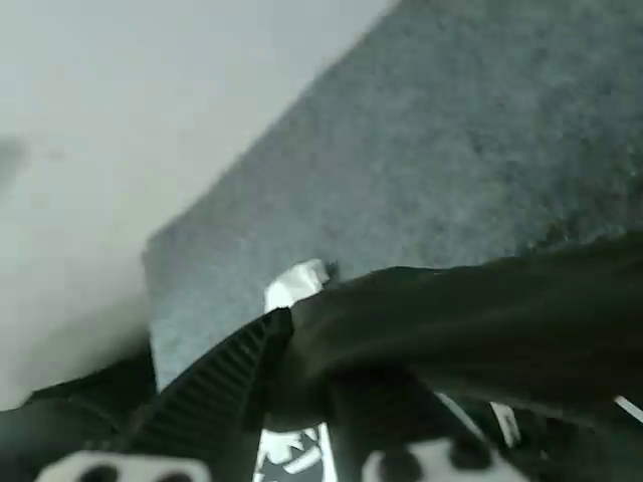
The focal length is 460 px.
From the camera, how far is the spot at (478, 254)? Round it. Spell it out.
Thirty-three centimetres

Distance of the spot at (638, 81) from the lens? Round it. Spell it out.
Twenty-nine centimetres

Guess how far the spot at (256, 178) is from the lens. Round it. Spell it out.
Fifty-two centimetres

